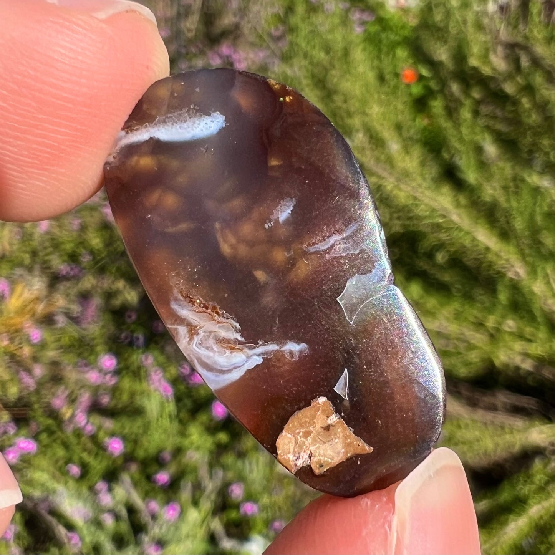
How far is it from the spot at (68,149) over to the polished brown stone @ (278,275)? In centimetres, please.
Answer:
2.1
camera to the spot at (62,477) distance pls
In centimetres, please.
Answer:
7.8
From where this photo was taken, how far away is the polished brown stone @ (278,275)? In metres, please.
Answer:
0.063
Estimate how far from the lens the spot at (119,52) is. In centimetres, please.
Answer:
6.6
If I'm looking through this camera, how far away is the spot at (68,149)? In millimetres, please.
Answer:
68
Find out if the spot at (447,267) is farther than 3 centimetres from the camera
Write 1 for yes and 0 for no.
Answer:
1
